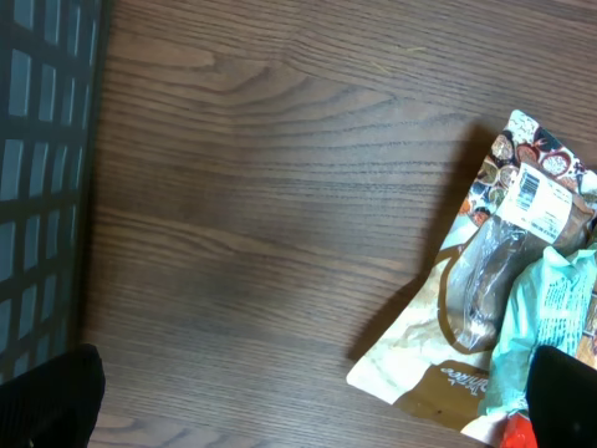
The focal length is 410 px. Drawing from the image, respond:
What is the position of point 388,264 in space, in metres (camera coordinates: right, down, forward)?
(0.069, 0.031, 0.308)

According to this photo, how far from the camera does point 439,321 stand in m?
0.280

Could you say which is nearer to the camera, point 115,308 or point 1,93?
point 1,93

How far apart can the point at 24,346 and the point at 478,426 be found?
12.67 inches

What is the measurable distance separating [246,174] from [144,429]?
0.219 meters

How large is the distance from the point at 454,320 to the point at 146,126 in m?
0.259

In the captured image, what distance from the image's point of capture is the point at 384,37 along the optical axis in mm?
288

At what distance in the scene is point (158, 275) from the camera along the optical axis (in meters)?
0.307

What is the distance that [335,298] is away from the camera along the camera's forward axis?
311 mm

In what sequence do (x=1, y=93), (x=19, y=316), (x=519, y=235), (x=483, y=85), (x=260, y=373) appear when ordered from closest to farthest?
(x=1, y=93), (x=19, y=316), (x=519, y=235), (x=483, y=85), (x=260, y=373)

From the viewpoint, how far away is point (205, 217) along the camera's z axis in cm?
30.2

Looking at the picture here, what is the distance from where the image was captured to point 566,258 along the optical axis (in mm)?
276

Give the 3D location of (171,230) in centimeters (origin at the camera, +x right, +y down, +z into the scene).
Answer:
(-9.4, 0.5, 30.3)

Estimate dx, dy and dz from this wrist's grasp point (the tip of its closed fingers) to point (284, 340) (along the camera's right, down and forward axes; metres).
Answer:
(-0.013, 0.057, 0.220)

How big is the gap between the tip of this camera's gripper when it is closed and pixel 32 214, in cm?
19.3

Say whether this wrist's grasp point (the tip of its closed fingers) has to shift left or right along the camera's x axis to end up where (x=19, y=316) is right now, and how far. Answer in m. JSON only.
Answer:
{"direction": "left", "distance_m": 0.150}

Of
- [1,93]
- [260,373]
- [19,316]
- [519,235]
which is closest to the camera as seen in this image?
[1,93]

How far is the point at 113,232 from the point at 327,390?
0.672 feet

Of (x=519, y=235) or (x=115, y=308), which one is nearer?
(x=519, y=235)

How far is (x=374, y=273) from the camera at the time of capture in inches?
12.17

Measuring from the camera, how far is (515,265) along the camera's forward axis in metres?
0.270

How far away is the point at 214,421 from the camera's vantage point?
323 millimetres

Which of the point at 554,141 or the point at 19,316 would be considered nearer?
the point at 19,316

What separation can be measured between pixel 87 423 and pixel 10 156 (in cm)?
15.2

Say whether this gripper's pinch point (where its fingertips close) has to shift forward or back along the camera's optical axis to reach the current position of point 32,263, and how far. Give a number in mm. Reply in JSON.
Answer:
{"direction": "forward", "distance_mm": 130}

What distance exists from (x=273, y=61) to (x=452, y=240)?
17.8 cm

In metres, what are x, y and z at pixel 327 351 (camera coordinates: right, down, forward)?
(0.023, 0.100, 0.317)
